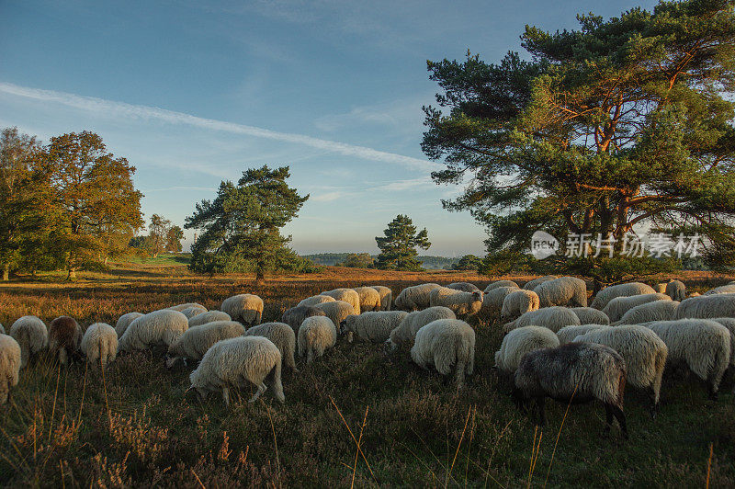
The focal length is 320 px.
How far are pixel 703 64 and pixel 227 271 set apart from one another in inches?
1122

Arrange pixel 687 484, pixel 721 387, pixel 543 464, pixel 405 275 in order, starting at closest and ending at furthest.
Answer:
pixel 687 484 → pixel 543 464 → pixel 721 387 → pixel 405 275

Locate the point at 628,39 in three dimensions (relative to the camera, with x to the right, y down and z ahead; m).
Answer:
(9.72, -7.60, 11.97)

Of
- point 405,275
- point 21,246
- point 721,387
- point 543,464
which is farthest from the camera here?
point 405,275

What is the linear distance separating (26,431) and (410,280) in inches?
1052

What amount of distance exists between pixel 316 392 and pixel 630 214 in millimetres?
17683

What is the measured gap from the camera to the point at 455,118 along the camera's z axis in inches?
596

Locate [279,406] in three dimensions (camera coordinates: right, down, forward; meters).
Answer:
(-1.34, 2.48, 4.92)

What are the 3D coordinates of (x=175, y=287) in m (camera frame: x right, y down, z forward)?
(-12.30, 2.73, 20.56)

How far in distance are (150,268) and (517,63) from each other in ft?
168

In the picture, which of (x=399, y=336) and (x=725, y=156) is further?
(x=725, y=156)

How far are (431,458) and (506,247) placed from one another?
1457 cm

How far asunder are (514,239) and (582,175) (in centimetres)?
462

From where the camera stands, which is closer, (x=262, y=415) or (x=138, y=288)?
(x=262, y=415)

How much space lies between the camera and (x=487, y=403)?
15.1ft

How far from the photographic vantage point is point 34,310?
12.5 m

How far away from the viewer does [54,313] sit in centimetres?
1170

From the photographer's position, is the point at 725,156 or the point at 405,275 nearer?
the point at 725,156

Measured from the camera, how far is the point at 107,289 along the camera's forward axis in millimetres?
19766

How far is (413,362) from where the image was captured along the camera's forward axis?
6.51 metres

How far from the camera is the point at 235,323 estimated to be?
708 cm

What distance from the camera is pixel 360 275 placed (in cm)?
3938

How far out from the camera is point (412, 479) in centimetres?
325
